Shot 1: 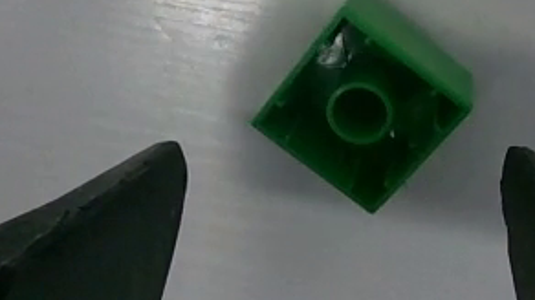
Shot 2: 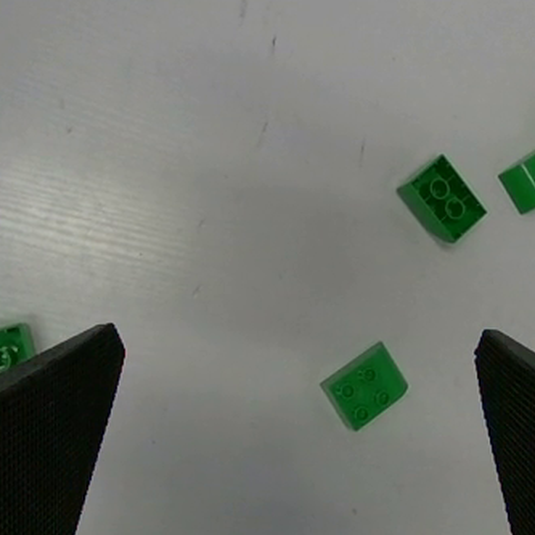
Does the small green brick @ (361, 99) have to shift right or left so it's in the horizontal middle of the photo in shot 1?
left
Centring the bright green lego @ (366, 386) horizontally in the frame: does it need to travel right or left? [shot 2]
left
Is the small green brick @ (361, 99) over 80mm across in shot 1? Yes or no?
no
